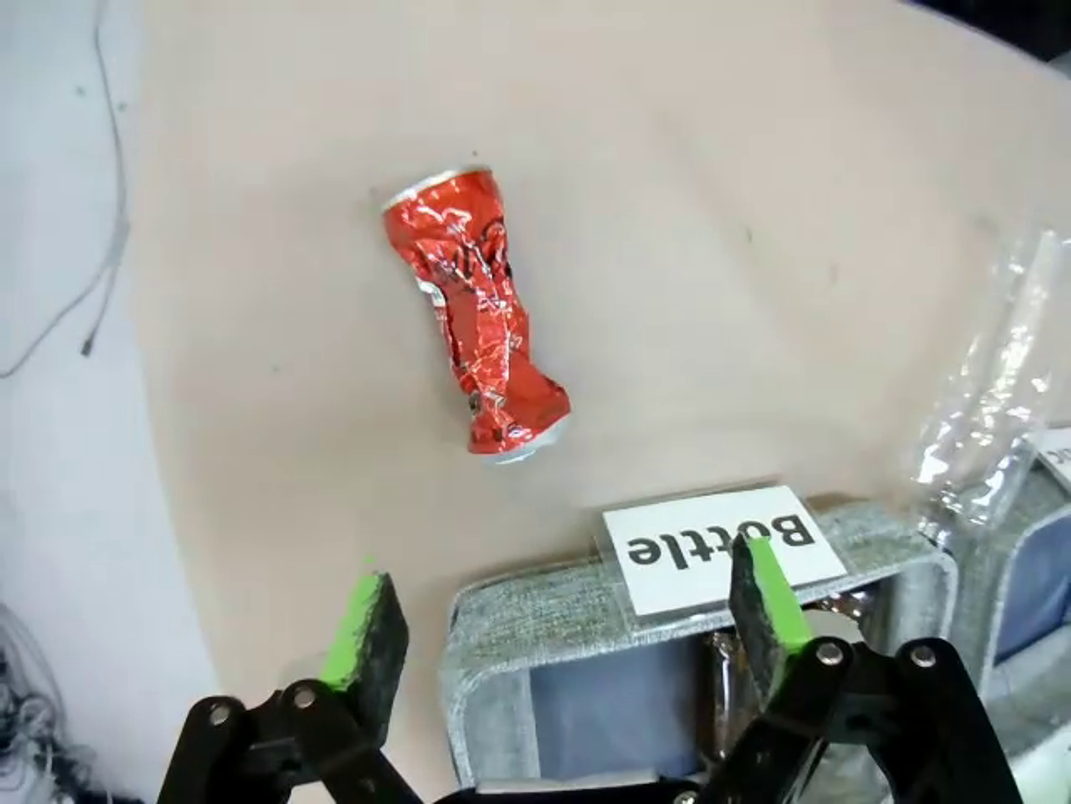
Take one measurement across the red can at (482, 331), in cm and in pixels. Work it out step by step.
Physical size ≈ 11.7 cm
Edge pixels: (431, 178), (523, 453)
Size in pixels = √((523 − 431)² + (453 − 178)²) = 290 px
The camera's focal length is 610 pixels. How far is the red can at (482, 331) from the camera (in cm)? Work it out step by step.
Distance = focal length × physical size ÷ size in pixels = 610 × 11.7 ÷ 290 = 24.6 cm
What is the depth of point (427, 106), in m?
0.259
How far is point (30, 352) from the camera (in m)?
0.251
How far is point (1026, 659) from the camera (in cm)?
41.0
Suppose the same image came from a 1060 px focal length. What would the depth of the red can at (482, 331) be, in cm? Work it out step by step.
Distance = focal length × physical size ÷ size in pixels = 1060 × 11.7 ÷ 290 = 42.8 cm
